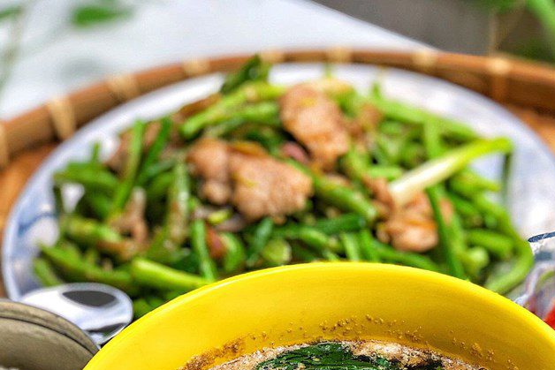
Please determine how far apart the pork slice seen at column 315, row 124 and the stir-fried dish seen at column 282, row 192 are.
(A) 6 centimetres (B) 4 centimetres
(B) 4 centimetres
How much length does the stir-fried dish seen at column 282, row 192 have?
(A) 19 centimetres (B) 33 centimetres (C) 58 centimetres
(A) 19 centimetres
